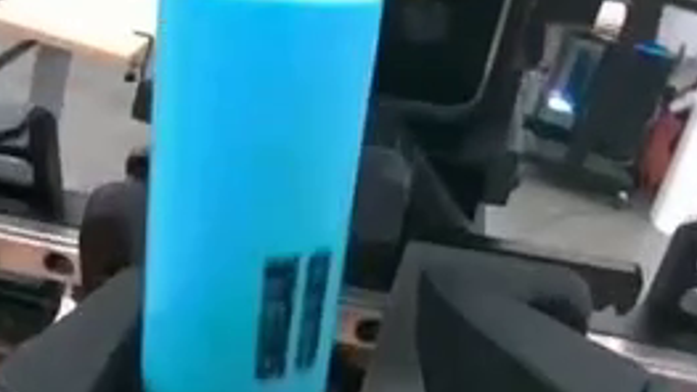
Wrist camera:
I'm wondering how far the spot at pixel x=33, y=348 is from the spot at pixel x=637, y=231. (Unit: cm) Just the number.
413.5
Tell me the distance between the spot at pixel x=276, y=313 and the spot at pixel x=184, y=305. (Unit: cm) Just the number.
0.9
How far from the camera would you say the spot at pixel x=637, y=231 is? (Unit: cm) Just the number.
400.9
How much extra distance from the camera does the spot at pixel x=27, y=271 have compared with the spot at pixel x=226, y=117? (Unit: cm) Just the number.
8.9
